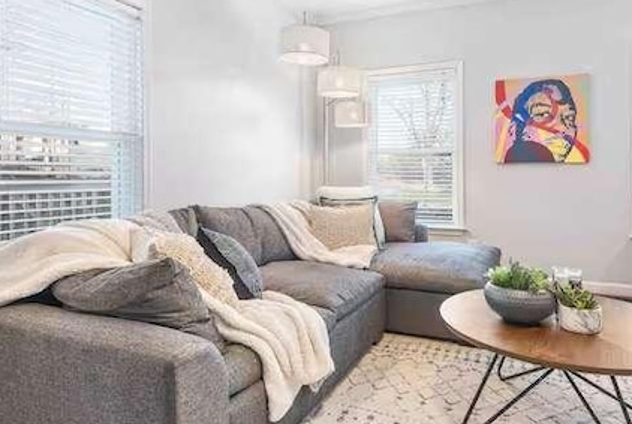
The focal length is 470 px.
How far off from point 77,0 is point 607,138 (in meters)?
3.78

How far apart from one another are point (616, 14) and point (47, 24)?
393cm

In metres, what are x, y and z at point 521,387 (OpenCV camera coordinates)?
(0.99, 0.84, 2.23)

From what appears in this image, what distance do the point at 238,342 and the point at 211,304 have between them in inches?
6.4

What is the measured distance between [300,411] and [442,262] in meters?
1.40

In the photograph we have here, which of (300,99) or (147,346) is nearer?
(147,346)

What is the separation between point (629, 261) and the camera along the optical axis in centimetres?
360

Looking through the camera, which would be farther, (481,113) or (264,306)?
(481,113)

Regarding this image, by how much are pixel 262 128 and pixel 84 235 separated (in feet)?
7.70

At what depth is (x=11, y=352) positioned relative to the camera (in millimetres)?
1511

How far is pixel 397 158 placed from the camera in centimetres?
447

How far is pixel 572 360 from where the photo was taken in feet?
4.88

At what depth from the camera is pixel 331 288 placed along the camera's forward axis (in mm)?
2397

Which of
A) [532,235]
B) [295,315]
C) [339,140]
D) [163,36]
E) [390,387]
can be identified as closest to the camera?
[295,315]

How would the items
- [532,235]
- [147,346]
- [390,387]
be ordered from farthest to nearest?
[532,235], [390,387], [147,346]

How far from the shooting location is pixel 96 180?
2.65m

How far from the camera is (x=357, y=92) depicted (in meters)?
3.82

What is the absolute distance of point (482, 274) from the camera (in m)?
2.84

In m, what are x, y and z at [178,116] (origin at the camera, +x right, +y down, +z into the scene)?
(-0.89, -0.63, 3.11)

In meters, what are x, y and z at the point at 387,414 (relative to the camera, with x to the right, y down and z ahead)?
(0.31, 0.87, 2.05)

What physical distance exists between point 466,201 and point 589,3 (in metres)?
1.89

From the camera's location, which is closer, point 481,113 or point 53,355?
point 53,355

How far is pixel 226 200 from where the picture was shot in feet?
11.8
